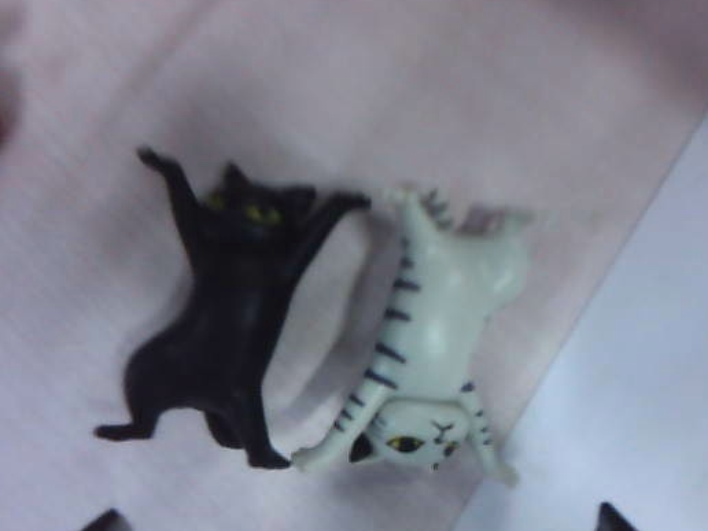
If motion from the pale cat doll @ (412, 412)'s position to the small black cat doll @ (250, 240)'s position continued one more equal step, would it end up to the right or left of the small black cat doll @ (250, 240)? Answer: left
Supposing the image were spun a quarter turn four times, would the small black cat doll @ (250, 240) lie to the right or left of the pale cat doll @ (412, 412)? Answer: left
